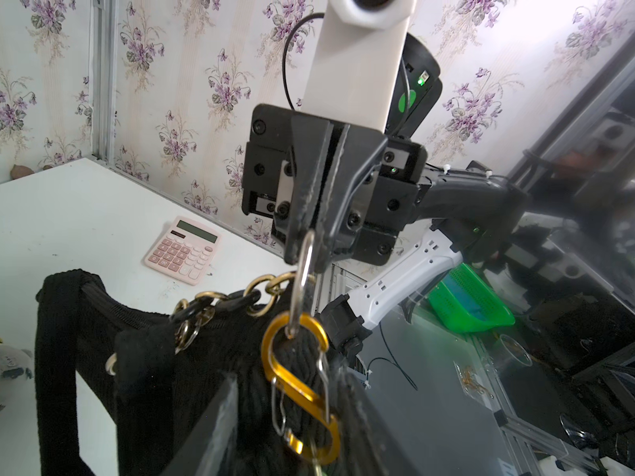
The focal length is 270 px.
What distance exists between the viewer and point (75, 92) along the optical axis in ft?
1.987

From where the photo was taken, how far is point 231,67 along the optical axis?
0.635m

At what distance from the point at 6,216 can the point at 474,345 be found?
3.942ft

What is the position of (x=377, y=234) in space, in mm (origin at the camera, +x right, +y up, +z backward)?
(33, 2, -156)

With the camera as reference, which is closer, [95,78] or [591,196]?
[591,196]

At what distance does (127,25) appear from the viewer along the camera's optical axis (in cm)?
60.3

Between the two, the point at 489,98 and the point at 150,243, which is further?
the point at 489,98

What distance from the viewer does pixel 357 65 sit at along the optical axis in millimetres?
132

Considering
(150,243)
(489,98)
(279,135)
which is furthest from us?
(489,98)

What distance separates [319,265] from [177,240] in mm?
596

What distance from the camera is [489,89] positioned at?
0.604m

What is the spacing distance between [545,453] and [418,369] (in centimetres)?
32.0

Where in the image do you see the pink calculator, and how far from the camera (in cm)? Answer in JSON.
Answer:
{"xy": [183, 245], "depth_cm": 57.9}

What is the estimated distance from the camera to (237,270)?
63.4 cm

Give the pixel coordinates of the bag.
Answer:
(147, 370)

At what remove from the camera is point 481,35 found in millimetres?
567

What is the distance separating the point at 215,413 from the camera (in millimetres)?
72

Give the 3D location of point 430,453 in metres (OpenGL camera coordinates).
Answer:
(0.210, -0.381, -0.531)

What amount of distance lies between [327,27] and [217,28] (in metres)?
0.646
